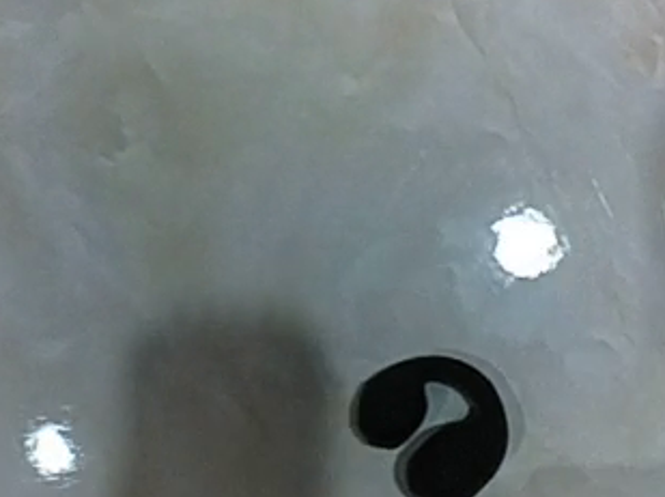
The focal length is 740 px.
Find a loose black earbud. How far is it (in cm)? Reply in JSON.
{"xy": [433, 435], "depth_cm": 12.4}
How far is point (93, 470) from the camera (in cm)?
12.9
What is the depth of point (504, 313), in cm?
12.6
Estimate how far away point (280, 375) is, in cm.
12.8
